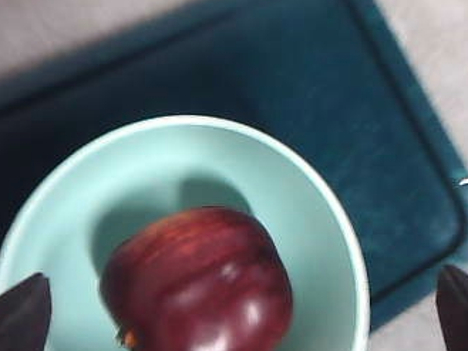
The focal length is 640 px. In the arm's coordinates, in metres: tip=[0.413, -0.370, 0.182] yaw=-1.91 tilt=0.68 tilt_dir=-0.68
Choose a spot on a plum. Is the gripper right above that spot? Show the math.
Plum: pixel (197, 304)
Where the gripper would land: (177, 300)
Error right in the picture: about 0.006 m
Error up in the picture: about -0.001 m
Picture right, in the arm's axes = (cos(yaw), sin(yaw)) = (cos(-1.91), sin(-1.91)) = (-0.333, -0.943)
Picture up, in the arm's axes = (-sin(yaw), cos(yaw)) = (0.943, -0.333)
Move = error right * picture right + error up * picture up = 0.006 * (-0.333, -0.943) + (-0.001) * (0.943, -0.333) = (-0.003, -0.005) m
Target = tip + move = (0.413, -0.370) + (-0.003, -0.005) = (0.410, -0.375) m
Length of the move = sqrt((-0.003)^2 + (-0.005)^2) = 0.006 m
Lined up (within 0.02 m)? 0.006 < 0.02, so yes
